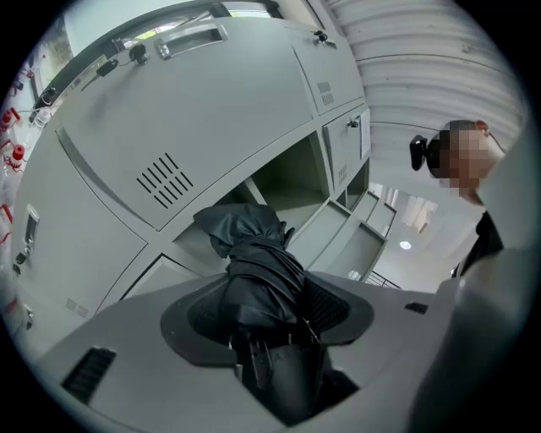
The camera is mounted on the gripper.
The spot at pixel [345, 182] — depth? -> 19.1 inches
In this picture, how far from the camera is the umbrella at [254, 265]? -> 3.7 inches
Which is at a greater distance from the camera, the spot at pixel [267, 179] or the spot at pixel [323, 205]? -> the spot at pixel [267, 179]
